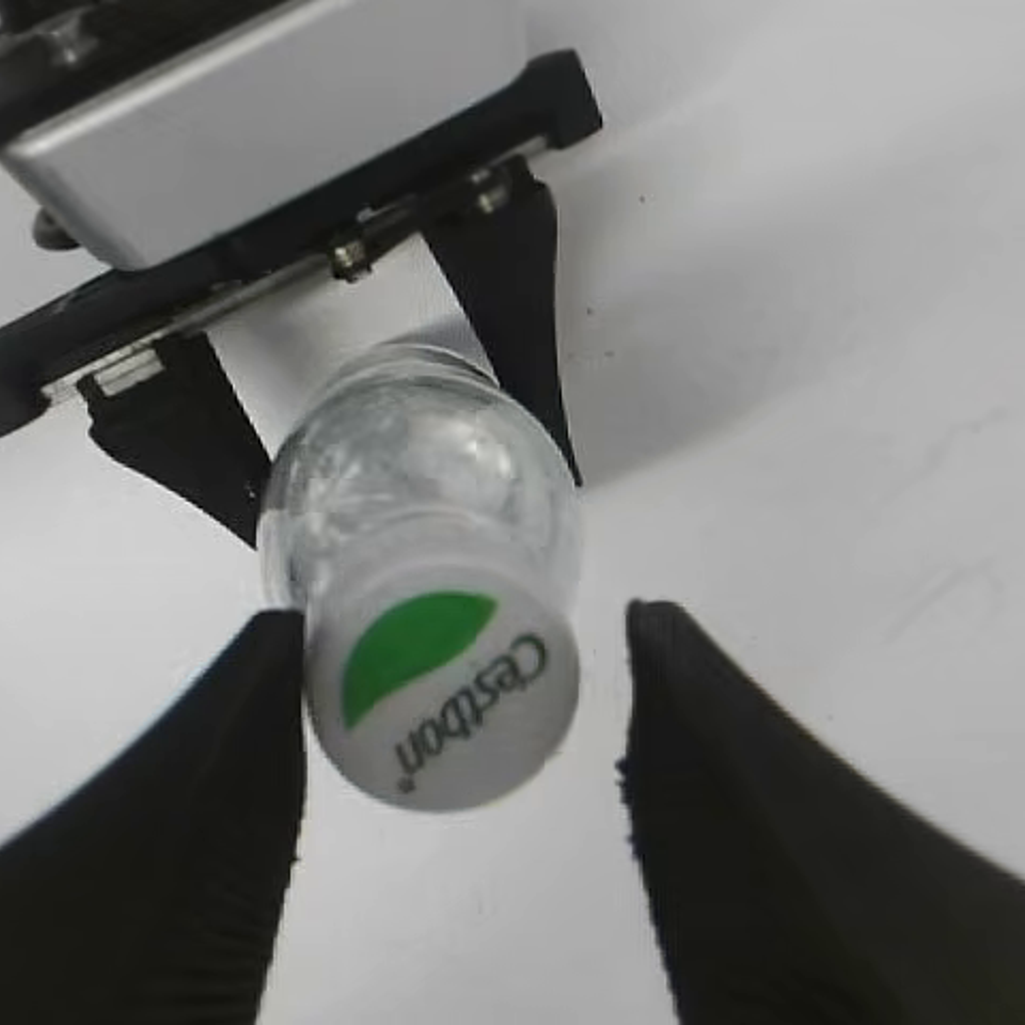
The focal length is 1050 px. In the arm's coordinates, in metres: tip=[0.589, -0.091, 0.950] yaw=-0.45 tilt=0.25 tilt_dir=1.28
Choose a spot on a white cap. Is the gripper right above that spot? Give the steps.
White cap: pixel (438, 697)
Spot straight below the gripper: (471, 692)
Offset right in the image ≈ -0.003 m
Offset up in the image ≈ 0.002 m
Image right, in the arm's axes = (cos(yaw), sin(yaw)) = (cos(-0.45), sin(-0.45)) = (0.900, -0.435)
Image up, in the arm's axes = (-sin(yaw), cos(yaw)) = (0.435, 0.900)
Move = offset right × image right + offset up × image up = -0.003 × (0.900, -0.435) + 0.002 × (0.435, 0.900) = (-0.002, 0.003) m
Target = tip + move = (0.589, -0.091) + (-0.002, 0.003) = (0.587, -0.088) m
Length of the move = √((-0.002)² + 0.003²) = 0.004 m
Lined up (within 0.02 m)? 0.004 < 0.02, so yes
